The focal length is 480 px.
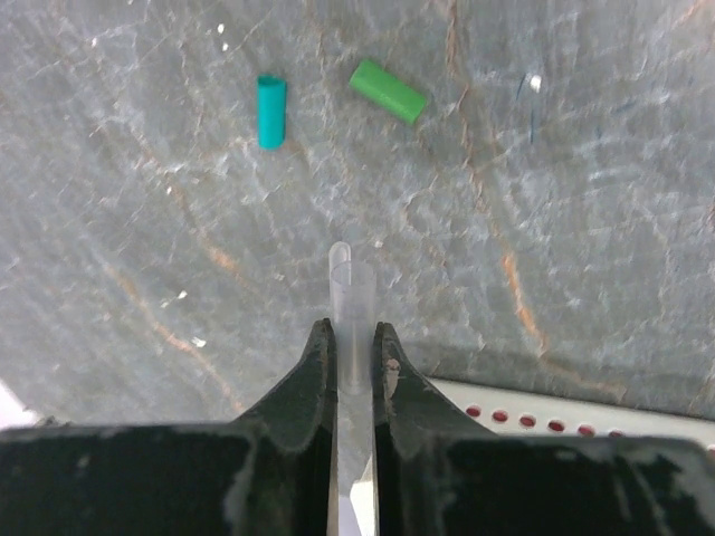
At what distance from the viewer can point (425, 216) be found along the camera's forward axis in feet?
0.758

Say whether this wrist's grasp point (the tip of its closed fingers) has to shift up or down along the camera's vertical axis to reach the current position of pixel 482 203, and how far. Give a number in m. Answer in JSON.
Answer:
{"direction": "up", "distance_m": 0.048}

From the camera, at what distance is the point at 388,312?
10.92 inches

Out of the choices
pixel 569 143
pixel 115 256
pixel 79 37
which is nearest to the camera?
pixel 569 143

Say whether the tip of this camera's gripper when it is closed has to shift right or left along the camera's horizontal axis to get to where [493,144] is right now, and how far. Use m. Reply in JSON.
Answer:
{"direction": "right", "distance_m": 0.056}

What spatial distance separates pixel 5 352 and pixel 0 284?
0.125 meters

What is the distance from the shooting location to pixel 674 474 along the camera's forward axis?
32mm

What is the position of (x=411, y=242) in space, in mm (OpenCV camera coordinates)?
(27, -13, 243)

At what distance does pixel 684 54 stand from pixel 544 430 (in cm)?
18.4

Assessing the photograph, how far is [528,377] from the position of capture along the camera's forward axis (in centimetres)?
27.3

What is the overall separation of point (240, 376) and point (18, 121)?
22.1cm

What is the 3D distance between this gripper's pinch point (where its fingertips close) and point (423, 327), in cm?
13.4

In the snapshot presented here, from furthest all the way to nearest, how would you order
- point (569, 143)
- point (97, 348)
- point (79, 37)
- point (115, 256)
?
point (97, 348) > point (115, 256) > point (79, 37) > point (569, 143)

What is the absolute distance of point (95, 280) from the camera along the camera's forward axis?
0.357 meters

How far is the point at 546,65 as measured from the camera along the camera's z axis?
0.572ft

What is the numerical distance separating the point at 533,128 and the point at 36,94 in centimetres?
25.9

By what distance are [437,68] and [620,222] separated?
0.100m

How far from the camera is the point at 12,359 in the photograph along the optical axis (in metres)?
0.497

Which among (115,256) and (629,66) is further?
(115,256)

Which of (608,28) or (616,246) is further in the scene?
(616,246)

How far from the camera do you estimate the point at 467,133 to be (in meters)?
0.200

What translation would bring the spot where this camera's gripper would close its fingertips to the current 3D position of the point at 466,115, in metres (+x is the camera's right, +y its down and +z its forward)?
(0.044, -0.081, 0.046)

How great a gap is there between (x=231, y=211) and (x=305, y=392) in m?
0.197

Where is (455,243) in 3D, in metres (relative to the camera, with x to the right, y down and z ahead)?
(0.048, -0.012, 0.235)

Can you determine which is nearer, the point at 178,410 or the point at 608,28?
the point at 608,28

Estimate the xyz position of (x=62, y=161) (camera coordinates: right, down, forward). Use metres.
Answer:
(-0.177, -0.064, 0.290)

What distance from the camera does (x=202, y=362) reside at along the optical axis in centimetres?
37.7
